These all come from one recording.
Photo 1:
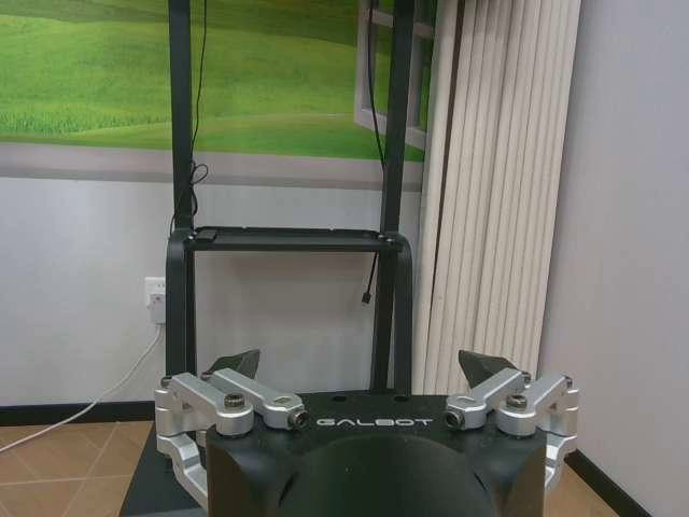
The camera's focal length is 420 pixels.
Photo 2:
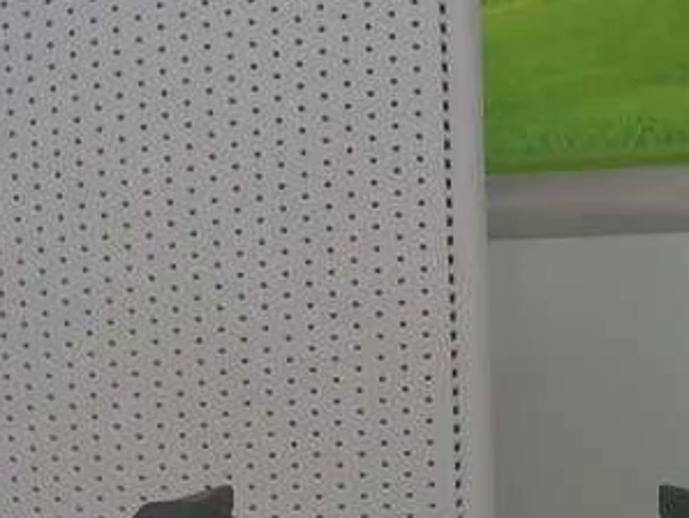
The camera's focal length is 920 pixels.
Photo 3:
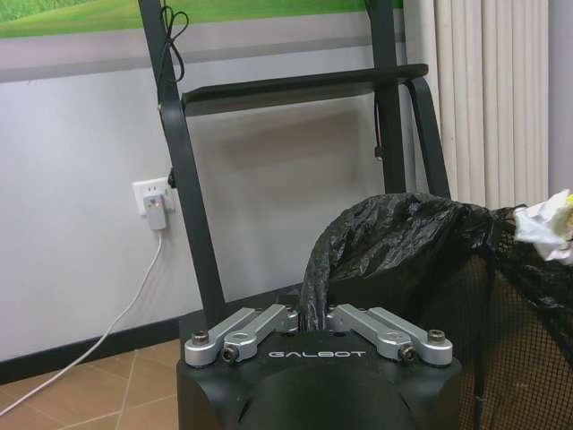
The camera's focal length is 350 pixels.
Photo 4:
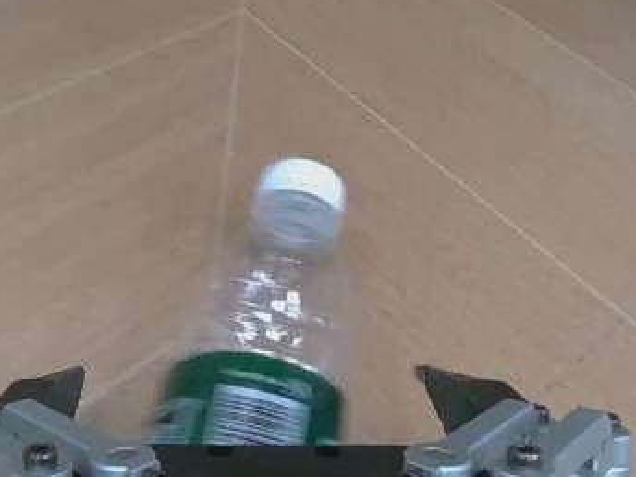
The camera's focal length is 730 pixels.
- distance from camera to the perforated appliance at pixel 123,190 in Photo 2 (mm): 699
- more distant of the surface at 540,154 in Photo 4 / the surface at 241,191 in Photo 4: surface at 540,154 in Photo 4
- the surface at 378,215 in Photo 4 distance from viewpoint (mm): 331
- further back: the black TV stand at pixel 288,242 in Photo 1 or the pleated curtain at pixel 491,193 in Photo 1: pleated curtain
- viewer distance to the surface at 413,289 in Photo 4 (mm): 308
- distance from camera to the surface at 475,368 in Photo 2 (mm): 676
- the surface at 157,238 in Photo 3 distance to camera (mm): 909
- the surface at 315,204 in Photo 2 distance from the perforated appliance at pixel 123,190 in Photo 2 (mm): 147
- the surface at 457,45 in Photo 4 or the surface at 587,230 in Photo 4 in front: surface at 587,230 in Photo 4
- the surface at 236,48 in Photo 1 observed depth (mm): 1077
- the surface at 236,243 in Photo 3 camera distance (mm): 970
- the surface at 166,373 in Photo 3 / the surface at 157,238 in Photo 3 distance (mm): 329
